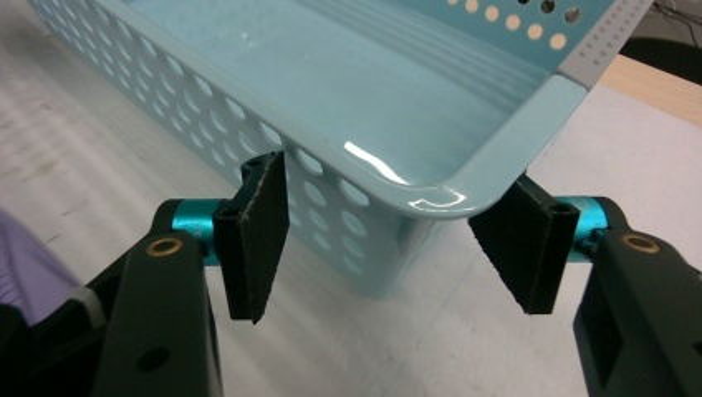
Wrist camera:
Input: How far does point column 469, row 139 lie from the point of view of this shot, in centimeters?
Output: 19.9 centimeters.
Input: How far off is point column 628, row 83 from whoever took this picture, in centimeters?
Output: 25.4 centimeters.
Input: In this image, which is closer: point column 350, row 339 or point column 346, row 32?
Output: Point column 350, row 339.
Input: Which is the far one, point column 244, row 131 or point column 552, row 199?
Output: Point column 244, row 131.
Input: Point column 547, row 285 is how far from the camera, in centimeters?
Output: 7.8 centimeters.
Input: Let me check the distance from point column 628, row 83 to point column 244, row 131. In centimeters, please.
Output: 27.6 centimeters.
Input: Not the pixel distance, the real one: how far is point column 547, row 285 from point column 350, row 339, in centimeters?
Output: 8.3 centimeters.
